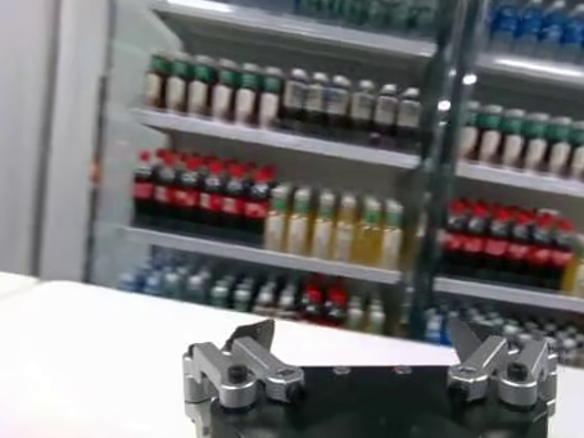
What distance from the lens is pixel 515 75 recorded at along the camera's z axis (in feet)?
4.086

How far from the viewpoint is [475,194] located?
4.932 feet

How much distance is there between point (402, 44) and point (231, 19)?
53.1cm

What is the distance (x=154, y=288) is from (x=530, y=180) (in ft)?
3.939

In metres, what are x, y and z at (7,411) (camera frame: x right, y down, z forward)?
(-0.234, 0.160, 0.375)

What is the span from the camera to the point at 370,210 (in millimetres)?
1296

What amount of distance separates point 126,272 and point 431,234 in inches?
38.52

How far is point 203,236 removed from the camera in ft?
4.350

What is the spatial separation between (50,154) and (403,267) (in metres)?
1.714

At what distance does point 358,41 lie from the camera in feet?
4.256

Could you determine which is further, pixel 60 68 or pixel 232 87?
pixel 60 68

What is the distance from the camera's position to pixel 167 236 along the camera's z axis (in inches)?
51.89

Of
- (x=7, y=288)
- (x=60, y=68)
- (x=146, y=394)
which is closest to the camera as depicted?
(x=146, y=394)

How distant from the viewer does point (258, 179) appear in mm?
1335

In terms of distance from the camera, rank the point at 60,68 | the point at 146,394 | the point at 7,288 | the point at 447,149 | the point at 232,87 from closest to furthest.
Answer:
the point at 146,394 → the point at 7,288 → the point at 447,149 → the point at 232,87 → the point at 60,68

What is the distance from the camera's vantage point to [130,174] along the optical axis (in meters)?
1.382

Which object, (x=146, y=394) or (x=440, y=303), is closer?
(x=146, y=394)

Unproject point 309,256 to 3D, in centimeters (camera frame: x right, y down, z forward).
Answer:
(6.0, 11.6, 131.2)

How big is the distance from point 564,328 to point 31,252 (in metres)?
2.319

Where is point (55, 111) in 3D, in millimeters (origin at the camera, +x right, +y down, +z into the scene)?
(-1066, -490, 2036)

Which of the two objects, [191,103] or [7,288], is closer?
[7,288]

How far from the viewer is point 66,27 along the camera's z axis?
197.7 cm

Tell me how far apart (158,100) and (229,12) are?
1.130 ft
